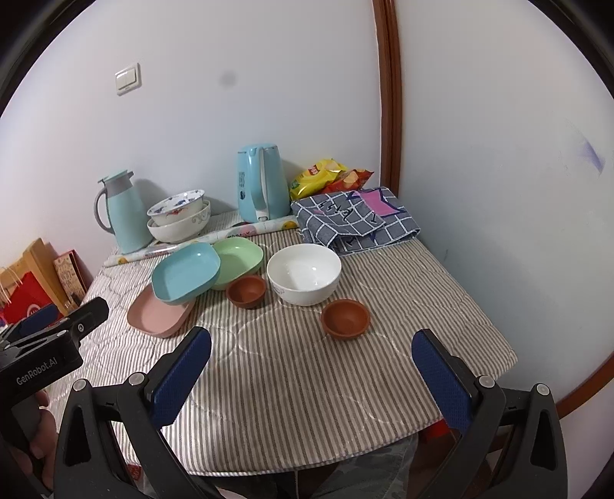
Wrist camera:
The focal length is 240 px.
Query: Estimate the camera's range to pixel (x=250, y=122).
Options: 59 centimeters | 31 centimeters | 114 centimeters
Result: 59 centimeters
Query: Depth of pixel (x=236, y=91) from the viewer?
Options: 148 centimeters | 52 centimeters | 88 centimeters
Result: 52 centimeters
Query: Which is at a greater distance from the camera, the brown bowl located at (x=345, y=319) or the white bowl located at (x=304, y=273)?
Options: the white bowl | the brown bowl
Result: the white bowl
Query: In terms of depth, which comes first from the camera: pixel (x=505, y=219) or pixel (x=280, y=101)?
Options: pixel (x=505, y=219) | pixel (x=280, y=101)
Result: pixel (x=505, y=219)
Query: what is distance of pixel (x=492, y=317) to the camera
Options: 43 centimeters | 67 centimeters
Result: 43 centimeters
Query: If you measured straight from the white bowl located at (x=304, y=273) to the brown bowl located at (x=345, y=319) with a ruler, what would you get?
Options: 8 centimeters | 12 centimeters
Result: 12 centimeters
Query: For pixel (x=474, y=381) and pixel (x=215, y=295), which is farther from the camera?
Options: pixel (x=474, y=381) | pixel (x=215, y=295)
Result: pixel (x=215, y=295)
